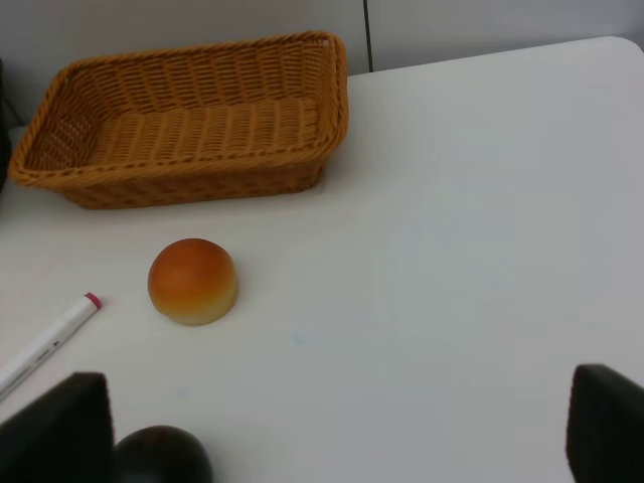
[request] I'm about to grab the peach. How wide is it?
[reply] 66 mm
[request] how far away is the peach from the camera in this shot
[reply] 436 mm
